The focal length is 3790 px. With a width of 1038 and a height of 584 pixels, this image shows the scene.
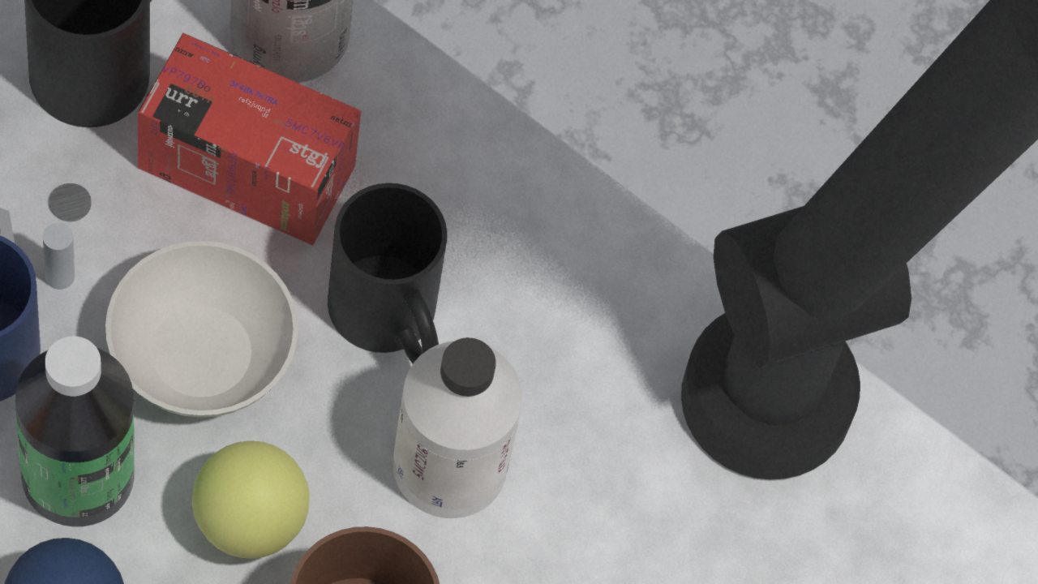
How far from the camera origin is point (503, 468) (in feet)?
7.161

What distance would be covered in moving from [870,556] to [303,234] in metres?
0.388

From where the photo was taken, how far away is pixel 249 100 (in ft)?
7.331

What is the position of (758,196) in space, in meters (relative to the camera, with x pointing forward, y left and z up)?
(3.203, -0.203, 0.081)

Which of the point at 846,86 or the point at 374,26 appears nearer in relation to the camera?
the point at 374,26

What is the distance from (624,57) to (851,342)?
32.1 cm

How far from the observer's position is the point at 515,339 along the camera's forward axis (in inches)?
89.14

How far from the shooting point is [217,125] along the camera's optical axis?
2225mm

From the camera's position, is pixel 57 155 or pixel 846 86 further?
pixel 846 86

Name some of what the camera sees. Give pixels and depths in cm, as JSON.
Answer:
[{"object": "bottle", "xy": [75, 433], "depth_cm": 208.2}, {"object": "mug", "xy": [387, 269], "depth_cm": 227.2}]

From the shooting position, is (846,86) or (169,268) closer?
(169,268)

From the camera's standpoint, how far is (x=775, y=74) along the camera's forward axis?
3.255m

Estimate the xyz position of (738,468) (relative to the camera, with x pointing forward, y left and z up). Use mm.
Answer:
(2230, -129, -104)

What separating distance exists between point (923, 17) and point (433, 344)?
1213mm

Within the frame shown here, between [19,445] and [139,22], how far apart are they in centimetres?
26.3

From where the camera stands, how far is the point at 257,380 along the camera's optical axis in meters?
2.223

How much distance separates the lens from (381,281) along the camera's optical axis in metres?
2.168

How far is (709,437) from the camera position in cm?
222.1
